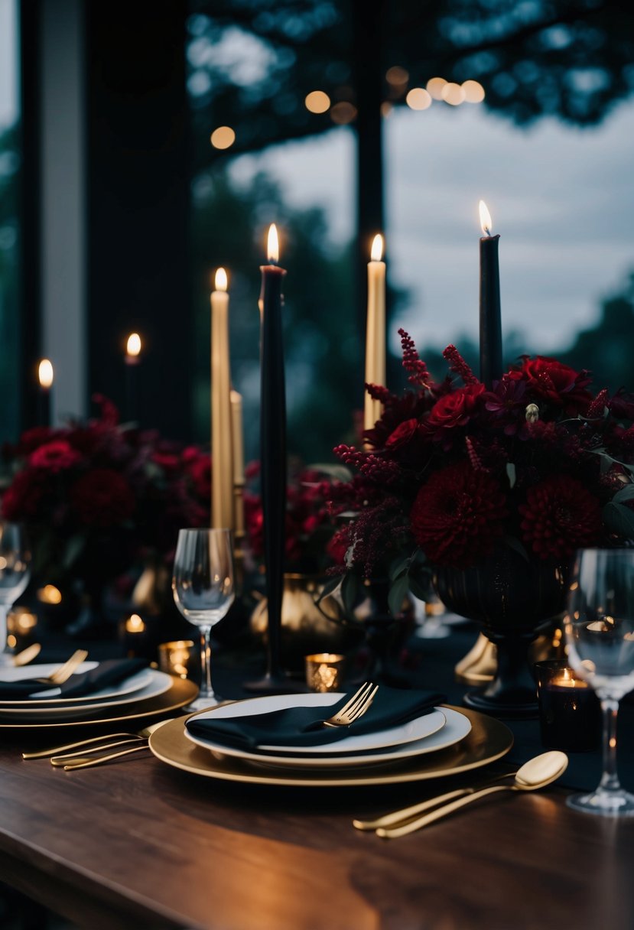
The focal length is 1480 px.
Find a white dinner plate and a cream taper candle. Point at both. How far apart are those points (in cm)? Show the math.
White dinner plate: pixel (339, 749), depth ≈ 127.1 cm
Cream taper candle: pixel (220, 408), depth ≈ 192.2 cm
Offset across the image ≈ 35.0 cm
Depth offset = 192.2 - 127.1 = 65.1 cm
Distance = √(offset across the image² + depth offset²) = √(35.0² + 65.1²) = 73.9 cm
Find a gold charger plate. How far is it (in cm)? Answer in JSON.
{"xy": [395, 772], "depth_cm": 126.3}
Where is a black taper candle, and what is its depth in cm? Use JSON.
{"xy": [273, 466], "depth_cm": 171.6}
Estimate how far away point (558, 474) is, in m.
1.47
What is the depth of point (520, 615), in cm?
149.9
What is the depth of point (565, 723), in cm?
140.0
